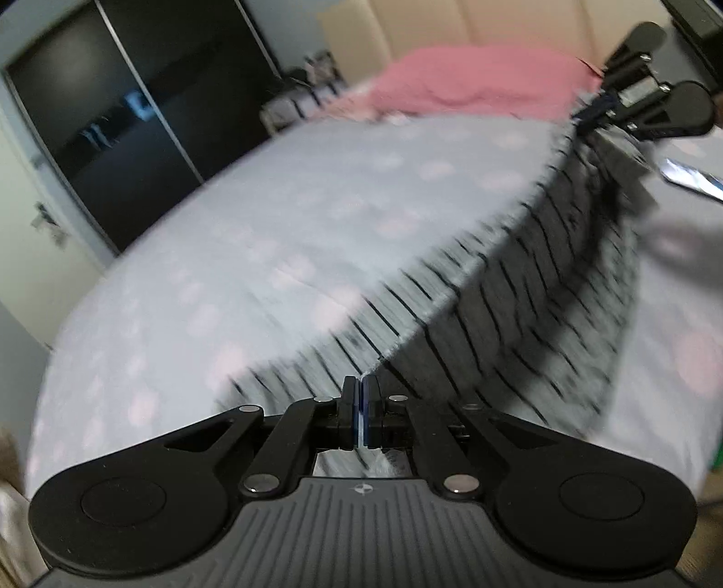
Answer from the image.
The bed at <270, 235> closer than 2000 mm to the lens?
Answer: yes
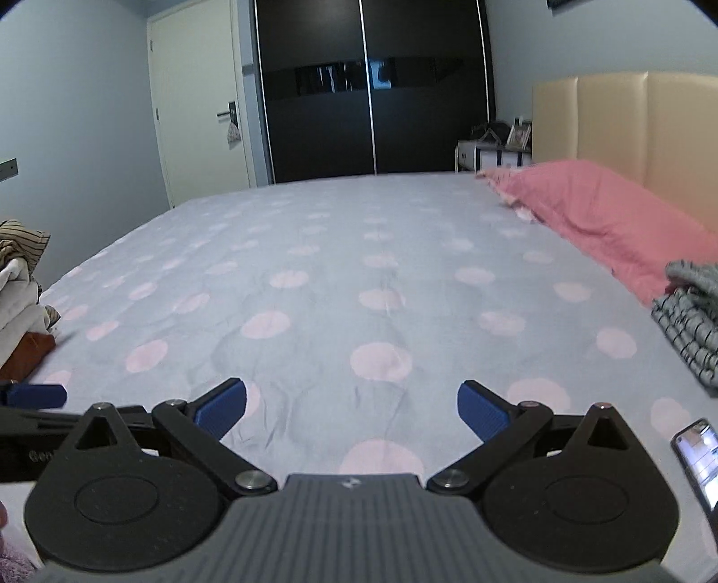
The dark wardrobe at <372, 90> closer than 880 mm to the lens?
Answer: no
